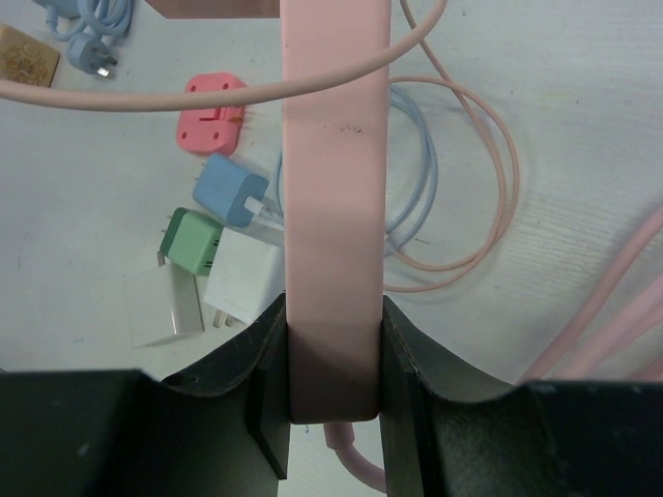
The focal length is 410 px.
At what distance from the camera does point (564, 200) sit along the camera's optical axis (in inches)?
8.70

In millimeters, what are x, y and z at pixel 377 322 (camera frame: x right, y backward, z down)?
(11, -114, 19)

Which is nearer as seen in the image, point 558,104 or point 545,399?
point 545,399

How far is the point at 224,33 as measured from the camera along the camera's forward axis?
34.8 centimetres

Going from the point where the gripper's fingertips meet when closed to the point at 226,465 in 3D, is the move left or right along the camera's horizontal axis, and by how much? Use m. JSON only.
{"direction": "left", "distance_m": 0.017}

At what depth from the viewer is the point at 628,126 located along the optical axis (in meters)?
0.211

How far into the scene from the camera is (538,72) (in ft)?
0.764

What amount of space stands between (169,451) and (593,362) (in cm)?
22.3

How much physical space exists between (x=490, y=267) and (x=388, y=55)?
168 millimetres

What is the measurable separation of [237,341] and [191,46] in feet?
1.170

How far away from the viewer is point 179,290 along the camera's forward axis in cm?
31.6

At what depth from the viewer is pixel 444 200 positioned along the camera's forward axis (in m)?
0.250

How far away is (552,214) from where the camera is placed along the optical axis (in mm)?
223

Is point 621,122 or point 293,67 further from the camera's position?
point 621,122

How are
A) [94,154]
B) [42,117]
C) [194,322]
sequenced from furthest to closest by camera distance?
[42,117]
[94,154]
[194,322]

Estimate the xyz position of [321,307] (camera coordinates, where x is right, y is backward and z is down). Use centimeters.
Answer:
(-0.5, -11.2, 1.4)

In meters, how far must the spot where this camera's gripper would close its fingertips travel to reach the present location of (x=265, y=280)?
0.127

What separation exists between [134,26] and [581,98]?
41.2 cm

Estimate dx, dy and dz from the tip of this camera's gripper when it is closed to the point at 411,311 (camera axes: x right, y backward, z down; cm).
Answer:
(4.6, -10.3, 1.7)

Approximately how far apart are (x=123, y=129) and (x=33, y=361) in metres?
0.263

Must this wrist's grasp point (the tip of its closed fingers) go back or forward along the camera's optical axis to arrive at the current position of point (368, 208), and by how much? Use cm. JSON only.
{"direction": "back", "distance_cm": 4.4}

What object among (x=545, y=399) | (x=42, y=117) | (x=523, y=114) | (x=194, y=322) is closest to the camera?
(x=545, y=399)

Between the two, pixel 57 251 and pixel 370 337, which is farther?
pixel 57 251

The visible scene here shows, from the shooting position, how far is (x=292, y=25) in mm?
95

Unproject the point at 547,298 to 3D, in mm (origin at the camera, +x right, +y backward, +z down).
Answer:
(113, -220, 24)

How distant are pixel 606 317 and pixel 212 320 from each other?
0.265 metres

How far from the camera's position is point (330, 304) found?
112 mm
